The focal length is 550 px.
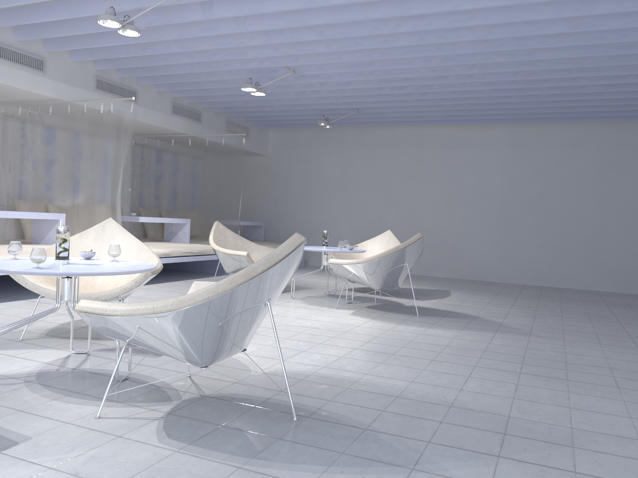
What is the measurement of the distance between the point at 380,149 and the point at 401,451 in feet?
26.2

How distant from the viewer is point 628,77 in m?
5.85

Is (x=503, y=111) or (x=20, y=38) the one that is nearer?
(x=20, y=38)

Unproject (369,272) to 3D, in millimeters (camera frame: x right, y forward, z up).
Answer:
(449, 4948, -298)

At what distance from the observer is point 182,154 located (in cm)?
810

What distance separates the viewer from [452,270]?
911cm

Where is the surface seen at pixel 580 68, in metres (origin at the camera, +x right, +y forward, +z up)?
(2.70, 5.72, 1.77)

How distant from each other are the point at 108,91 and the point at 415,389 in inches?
219

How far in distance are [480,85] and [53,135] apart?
485 cm

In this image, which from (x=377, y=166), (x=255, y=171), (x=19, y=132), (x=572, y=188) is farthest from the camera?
(x=255, y=171)

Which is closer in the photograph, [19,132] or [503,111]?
[19,132]

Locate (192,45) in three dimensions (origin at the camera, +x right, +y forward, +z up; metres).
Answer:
(-1.26, 5.51, 1.93)

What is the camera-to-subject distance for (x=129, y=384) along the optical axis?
258 centimetres

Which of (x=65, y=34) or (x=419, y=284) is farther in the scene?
(x=419, y=284)

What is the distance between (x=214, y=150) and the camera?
7.86m

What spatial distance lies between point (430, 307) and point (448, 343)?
1720mm

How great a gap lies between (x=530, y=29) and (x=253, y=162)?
670 cm

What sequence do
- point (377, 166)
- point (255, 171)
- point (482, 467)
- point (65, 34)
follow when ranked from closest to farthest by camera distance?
1. point (482, 467)
2. point (65, 34)
3. point (377, 166)
4. point (255, 171)

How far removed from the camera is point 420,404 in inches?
98.9

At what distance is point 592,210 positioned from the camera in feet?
27.2

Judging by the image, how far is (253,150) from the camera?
9.92 metres

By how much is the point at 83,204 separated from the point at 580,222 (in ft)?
22.7

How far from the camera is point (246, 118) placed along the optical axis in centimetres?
930
